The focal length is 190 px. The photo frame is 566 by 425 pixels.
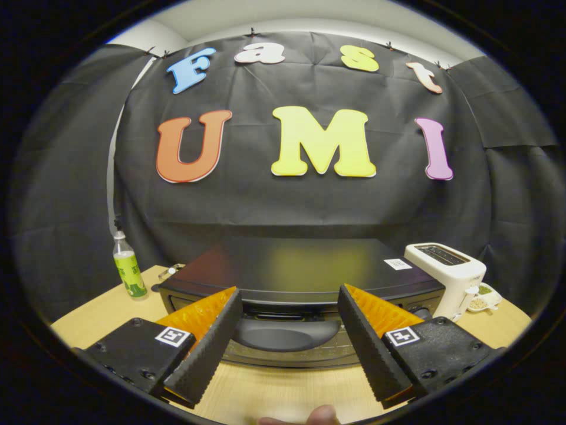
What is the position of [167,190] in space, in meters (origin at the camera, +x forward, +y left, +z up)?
(0.581, 0.399, 0.089)

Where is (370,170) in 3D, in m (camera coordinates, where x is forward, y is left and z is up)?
(0.567, -0.281, 0.160)

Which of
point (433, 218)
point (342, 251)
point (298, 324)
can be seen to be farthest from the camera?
point (433, 218)

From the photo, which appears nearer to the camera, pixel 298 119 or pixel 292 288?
pixel 292 288

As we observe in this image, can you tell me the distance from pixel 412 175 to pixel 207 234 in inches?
28.43

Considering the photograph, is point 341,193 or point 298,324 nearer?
point 298,324

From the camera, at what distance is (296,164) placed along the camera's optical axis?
0.576m

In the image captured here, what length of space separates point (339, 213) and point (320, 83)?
1.995ft

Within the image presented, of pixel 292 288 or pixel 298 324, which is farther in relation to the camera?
pixel 292 288

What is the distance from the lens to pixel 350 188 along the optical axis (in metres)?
0.564

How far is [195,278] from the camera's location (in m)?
0.191

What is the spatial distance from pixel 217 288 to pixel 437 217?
76.0 centimetres

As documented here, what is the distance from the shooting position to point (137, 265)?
35.8cm

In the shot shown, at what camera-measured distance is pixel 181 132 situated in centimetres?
58.8

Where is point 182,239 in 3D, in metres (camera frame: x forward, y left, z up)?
(0.577, 0.336, -0.099)

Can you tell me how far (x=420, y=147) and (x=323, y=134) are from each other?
0.379 metres

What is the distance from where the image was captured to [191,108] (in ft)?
1.956

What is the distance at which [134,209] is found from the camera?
0.598 m

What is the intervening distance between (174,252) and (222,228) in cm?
22.3

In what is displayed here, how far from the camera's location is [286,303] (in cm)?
15.3

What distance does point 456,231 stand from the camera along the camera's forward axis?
1.830ft

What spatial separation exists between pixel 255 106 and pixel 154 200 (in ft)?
1.733

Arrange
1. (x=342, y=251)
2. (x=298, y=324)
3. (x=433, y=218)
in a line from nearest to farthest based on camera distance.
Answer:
(x=298, y=324)
(x=342, y=251)
(x=433, y=218)
